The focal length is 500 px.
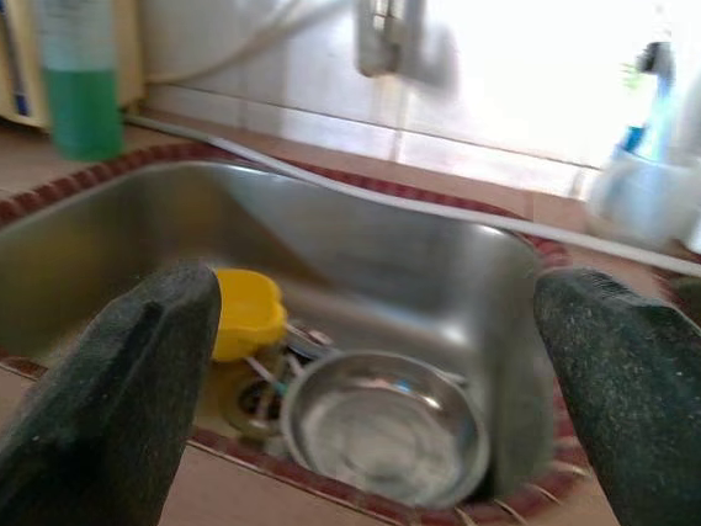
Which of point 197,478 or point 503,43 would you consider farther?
point 503,43

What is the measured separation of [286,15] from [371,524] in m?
0.49

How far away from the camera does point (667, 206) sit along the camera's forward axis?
0.39 m

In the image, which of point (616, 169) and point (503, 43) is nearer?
point (616, 169)

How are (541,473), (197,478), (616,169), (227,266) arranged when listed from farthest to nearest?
(227,266), (616,169), (541,473), (197,478)

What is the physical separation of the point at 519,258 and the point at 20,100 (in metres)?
0.47

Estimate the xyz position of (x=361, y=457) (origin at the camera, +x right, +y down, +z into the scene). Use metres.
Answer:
(0.009, 0.155, 0.396)

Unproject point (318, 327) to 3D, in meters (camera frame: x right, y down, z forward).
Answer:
(-0.034, 0.067, 0.519)

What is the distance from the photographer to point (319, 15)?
19.89 inches

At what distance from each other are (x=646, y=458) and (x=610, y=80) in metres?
0.48

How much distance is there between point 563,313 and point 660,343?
0.02 meters

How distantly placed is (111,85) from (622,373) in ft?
1.57

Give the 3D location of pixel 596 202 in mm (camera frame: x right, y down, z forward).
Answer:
(201, -49, 408)

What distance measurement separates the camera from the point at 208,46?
55.5cm

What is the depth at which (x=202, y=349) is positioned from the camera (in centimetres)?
8.9

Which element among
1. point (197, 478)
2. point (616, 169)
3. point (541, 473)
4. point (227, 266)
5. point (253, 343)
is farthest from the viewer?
point (227, 266)

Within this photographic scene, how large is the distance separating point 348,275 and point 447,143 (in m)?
0.17

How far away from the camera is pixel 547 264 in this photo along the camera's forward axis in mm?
395

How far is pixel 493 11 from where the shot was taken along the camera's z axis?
1.509 feet

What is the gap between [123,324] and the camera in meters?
0.07

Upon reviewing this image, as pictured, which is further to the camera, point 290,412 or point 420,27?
point 420,27

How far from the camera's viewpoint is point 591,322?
82mm

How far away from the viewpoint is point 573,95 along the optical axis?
0.47 m
